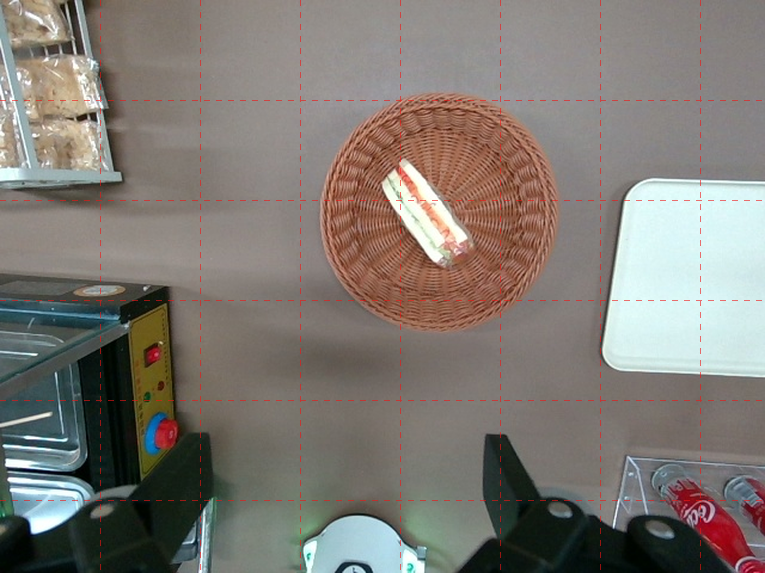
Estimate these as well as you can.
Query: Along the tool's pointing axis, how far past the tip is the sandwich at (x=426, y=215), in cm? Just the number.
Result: 38.5
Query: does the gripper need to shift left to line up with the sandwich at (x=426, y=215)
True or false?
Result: false
